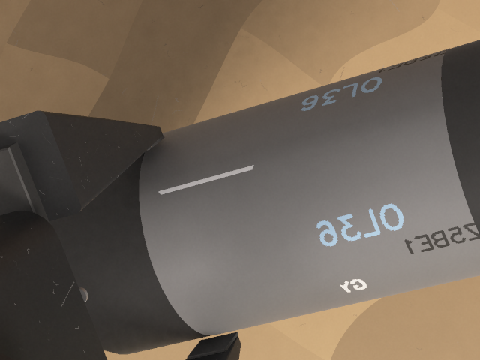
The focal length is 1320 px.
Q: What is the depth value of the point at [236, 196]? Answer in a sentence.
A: The distance from the camera to the point at [236, 196] is 435 millimetres.
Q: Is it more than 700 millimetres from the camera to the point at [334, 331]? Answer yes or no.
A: No.
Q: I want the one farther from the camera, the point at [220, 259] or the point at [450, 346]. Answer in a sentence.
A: Between the point at [220, 259] and the point at [450, 346], the greater distance from the camera belongs to the point at [450, 346].
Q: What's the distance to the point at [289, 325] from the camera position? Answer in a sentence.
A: The camera is separated from the point at [289, 325] by 561 millimetres.
